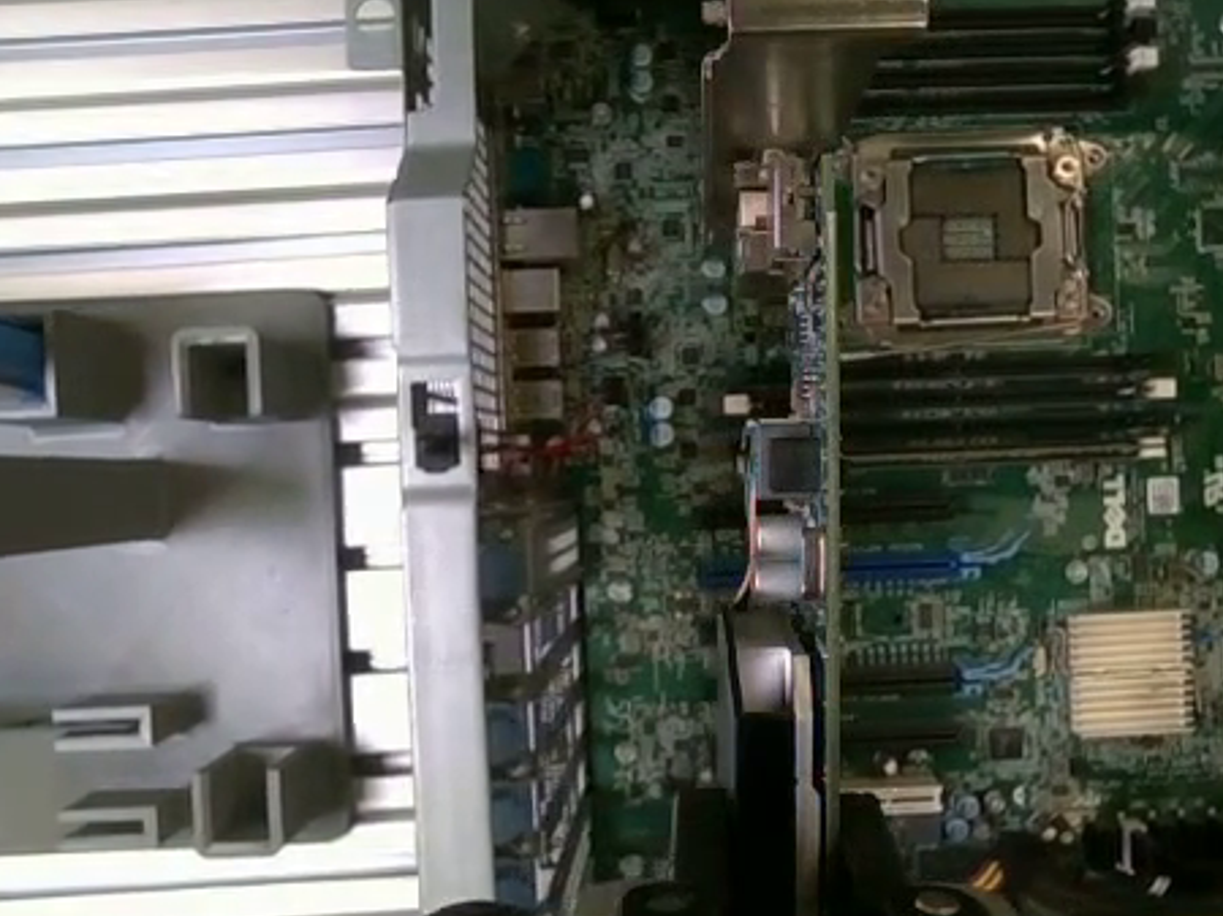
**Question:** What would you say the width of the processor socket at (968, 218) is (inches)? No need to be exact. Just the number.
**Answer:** 3

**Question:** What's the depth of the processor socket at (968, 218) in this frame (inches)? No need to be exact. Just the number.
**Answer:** 15

